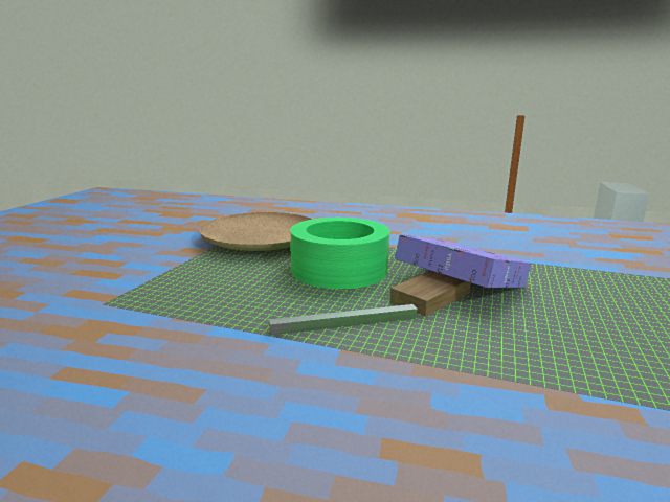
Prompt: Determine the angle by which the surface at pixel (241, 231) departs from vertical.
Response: ~88 degrees

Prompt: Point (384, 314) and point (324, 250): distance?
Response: ~10 centimetres

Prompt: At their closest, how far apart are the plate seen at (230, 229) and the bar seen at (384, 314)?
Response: ~18 centimetres

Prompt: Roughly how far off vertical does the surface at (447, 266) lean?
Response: ~16 degrees

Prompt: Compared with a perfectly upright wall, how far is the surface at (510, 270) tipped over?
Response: ~0 degrees

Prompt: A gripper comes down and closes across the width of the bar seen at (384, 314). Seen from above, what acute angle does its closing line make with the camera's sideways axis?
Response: ~75 degrees

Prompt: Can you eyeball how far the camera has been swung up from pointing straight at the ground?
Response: ~72 degrees

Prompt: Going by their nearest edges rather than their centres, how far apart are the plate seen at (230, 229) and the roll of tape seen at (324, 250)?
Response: ~2 centimetres

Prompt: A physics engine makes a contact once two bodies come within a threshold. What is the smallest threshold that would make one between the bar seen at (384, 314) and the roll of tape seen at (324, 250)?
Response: ~7 centimetres

